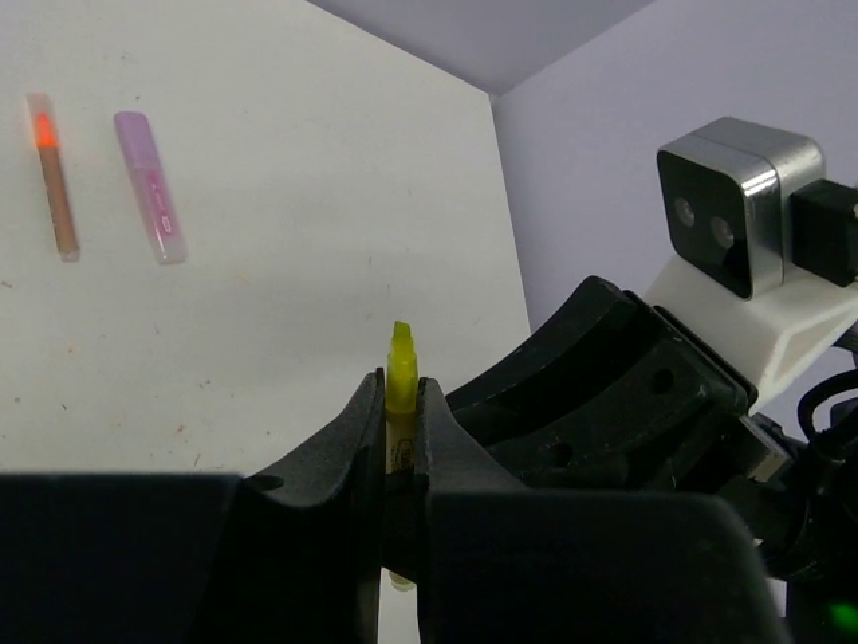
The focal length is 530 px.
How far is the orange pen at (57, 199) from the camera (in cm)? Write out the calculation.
Real span ~ 12.4 cm
Edges: (37, 94), (70, 261)
Span in the image = sqrt((70 - 37)**2 + (261 - 94)**2) = 170 px
Distance = focal length * real span / span in the image = 530 * 12.4 / 170 = 38.7 cm
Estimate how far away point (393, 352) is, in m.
0.142
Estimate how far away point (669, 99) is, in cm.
67.2
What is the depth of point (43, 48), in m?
0.382
